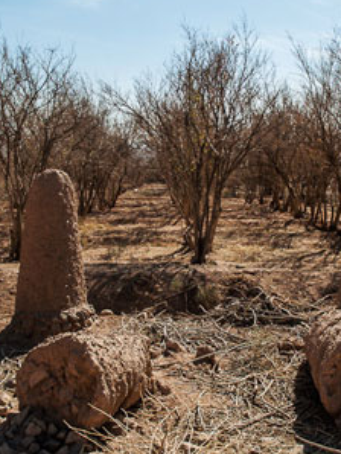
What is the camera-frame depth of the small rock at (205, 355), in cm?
563.1
